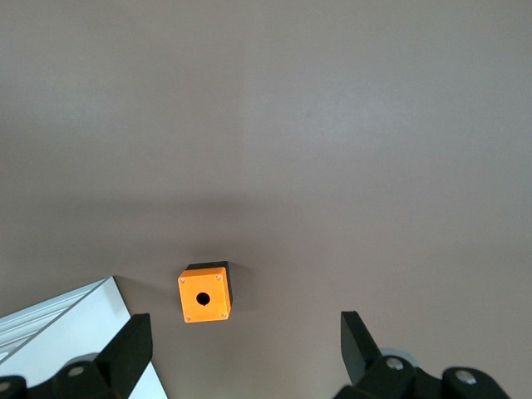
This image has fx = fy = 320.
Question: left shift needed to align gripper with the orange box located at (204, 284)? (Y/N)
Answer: Y

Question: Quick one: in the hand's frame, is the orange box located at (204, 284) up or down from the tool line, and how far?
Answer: down: 11.1 cm

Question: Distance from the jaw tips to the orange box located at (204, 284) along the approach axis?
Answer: 33.2 cm

